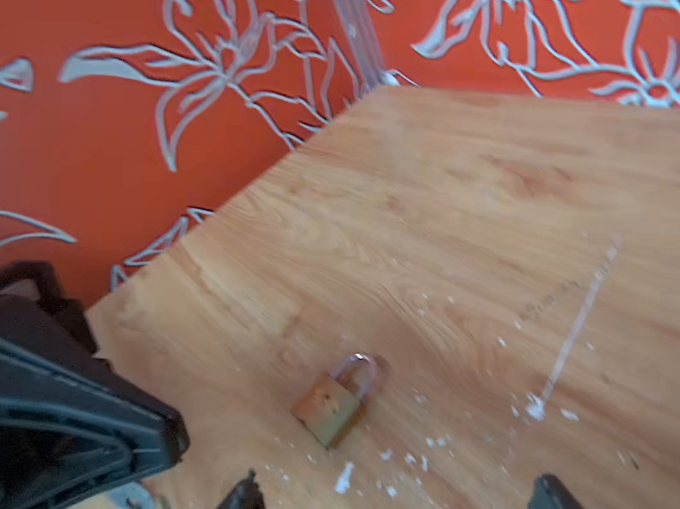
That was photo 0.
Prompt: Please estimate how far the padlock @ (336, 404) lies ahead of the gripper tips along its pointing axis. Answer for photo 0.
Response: 18.6 centimetres.

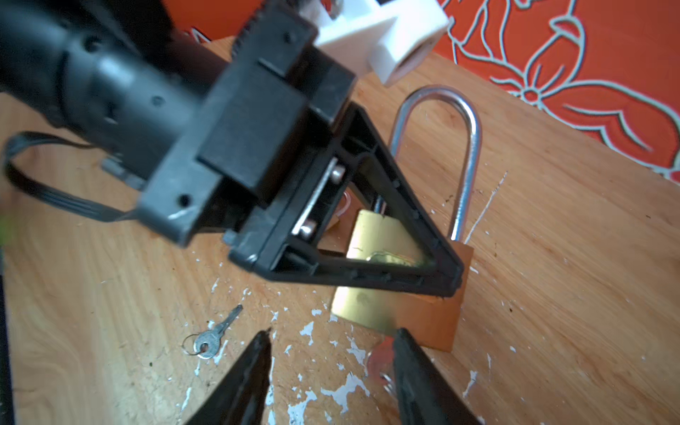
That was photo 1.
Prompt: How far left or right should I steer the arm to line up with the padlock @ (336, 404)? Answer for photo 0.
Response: Left by 4.3 centimetres.

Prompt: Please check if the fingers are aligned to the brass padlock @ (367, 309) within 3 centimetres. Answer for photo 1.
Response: Yes.

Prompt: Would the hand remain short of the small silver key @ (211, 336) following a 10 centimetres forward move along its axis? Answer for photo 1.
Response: No.

